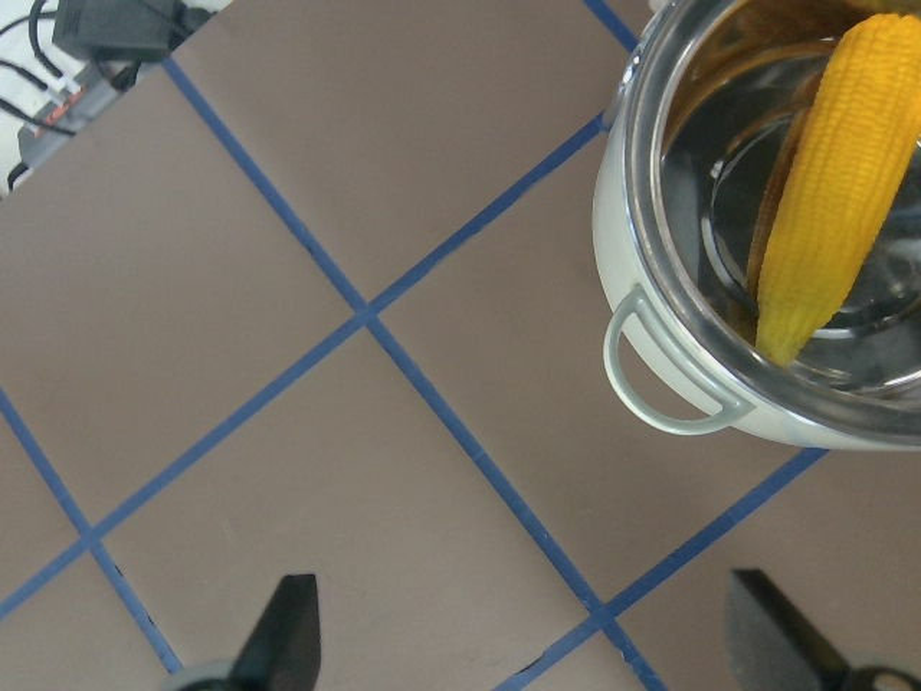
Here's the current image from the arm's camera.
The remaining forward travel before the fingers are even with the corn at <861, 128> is 17.5 cm.
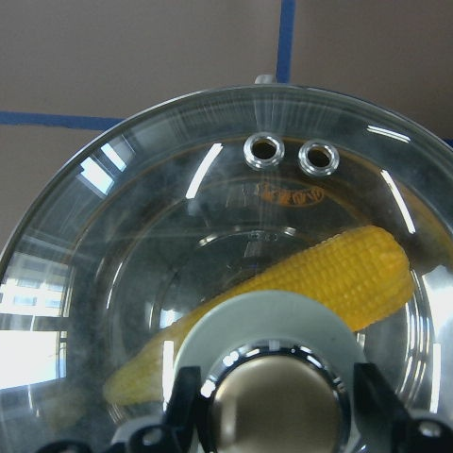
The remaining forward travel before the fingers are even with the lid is 7.0 cm.
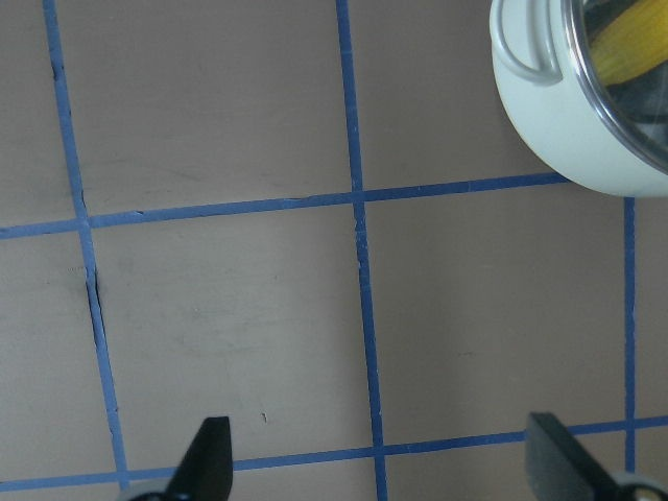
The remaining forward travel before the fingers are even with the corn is 19.0 cm.
